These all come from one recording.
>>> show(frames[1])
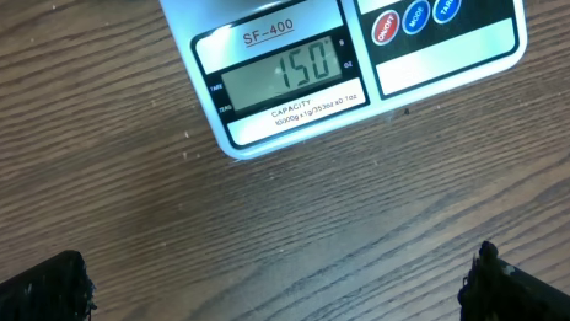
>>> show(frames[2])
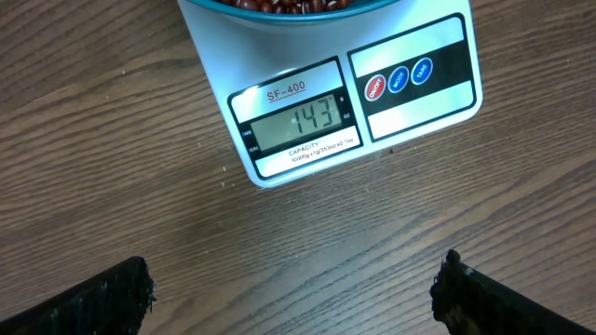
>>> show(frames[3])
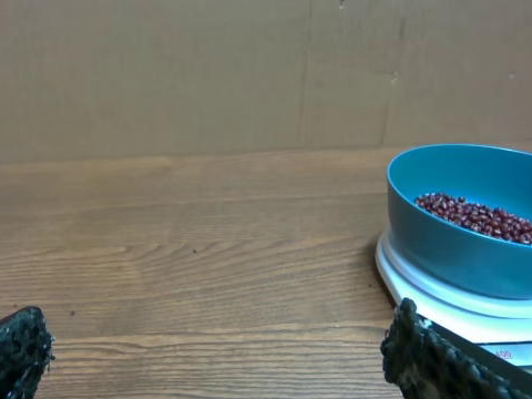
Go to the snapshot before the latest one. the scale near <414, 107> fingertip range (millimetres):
133
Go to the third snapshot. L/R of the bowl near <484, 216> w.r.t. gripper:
right
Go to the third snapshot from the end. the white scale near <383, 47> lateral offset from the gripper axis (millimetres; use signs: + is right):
45
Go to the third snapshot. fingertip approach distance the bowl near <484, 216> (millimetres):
217
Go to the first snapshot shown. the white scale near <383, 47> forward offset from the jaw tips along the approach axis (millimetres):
109
